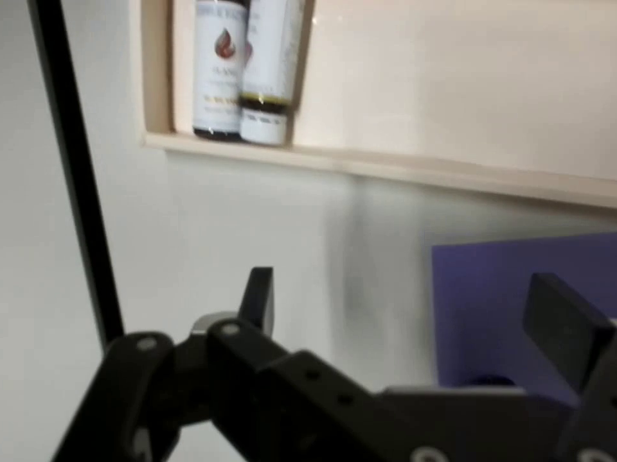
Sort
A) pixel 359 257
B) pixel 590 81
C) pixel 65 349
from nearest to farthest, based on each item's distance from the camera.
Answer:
pixel 590 81 < pixel 359 257 < pixel 65 349

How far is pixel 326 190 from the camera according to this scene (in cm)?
24.9

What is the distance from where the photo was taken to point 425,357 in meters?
0.263

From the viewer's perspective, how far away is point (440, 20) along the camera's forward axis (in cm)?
21.8

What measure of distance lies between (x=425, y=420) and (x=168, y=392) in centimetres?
5.6

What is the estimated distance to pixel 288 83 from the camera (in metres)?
0.224

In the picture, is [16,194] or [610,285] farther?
[16,194]

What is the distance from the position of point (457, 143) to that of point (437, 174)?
0.065 feet

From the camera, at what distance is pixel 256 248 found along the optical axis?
0.868ft

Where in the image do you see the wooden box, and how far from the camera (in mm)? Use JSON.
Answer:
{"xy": [479, 83], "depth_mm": 222}

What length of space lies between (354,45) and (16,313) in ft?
0.871

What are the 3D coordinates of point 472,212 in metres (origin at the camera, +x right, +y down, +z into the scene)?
(0.083, -0.009, 0.239)

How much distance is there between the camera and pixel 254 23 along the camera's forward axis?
0.214m

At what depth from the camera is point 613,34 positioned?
0.672 feet

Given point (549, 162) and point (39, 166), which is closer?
point (549, 162)

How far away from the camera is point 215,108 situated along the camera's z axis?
0.230 metres

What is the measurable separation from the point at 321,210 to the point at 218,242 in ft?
0.206

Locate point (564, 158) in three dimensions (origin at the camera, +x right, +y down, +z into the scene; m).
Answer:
(0.123, -0.035, 0.225)
